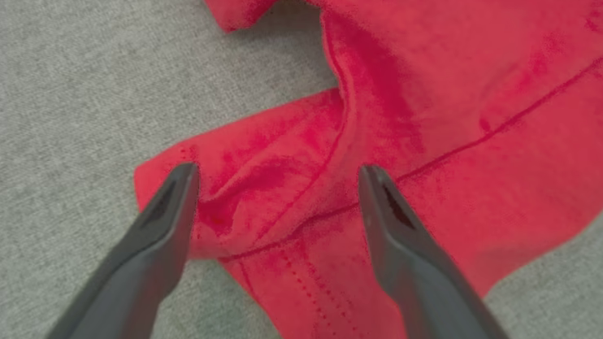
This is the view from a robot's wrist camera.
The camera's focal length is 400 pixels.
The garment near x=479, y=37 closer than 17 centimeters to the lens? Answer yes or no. yes
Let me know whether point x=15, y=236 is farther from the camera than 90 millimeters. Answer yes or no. yes
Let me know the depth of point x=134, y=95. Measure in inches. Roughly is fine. ~5 inches
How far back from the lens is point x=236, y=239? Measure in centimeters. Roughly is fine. ~12 centimeters
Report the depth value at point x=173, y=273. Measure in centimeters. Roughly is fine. ~8 centimeters
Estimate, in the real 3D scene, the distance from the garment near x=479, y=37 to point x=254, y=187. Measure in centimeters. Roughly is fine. ~8 centimeters
